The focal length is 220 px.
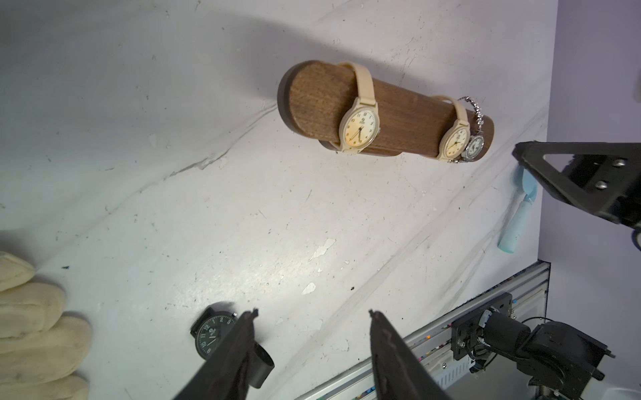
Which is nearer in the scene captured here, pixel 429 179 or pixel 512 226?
pixel 429 179

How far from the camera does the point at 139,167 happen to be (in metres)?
0.182

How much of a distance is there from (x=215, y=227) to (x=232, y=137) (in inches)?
3.19

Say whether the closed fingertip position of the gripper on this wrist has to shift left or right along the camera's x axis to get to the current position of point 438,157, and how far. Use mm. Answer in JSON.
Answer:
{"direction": "right", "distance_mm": 125}

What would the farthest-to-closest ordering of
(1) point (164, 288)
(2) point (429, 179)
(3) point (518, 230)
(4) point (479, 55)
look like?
1. (3) point (518, 230)
2. (4) point (479, 55)
3. (2) point (429, 179)
4. (1) point (164, 288)

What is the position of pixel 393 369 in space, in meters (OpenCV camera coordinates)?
(0.024, 0.051, 0.070)

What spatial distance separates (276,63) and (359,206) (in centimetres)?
17.8

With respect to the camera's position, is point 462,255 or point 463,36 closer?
point 463,36

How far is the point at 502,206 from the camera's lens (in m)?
0.458

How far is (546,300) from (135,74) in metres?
0.946

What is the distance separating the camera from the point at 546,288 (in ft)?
1.978

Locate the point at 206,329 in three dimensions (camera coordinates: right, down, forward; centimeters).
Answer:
(-10.1, 11.5, 20.9)

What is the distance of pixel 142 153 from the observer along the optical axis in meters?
0.183

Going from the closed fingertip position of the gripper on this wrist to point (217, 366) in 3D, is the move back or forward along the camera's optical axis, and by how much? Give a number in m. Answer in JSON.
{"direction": "back", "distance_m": 0.029}

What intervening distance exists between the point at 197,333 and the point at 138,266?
0.251 ft

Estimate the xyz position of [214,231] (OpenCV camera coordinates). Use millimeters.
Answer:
(-95, 30, 213)

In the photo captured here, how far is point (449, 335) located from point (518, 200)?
0.311 metres

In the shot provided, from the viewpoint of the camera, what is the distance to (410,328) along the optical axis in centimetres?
35.8

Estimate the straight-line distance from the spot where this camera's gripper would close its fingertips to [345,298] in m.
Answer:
0.213

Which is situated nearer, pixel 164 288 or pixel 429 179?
pixel 164 288

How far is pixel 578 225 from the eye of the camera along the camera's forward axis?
1.746 ft

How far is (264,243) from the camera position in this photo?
0.236m

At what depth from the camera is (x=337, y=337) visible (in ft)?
0.958

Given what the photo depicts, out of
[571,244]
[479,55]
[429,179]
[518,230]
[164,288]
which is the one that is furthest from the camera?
[571,244]

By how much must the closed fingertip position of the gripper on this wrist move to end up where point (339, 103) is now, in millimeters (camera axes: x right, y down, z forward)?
(17, -115, 70)

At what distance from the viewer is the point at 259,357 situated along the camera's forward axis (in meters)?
0.213

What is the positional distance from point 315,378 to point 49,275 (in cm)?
27.9
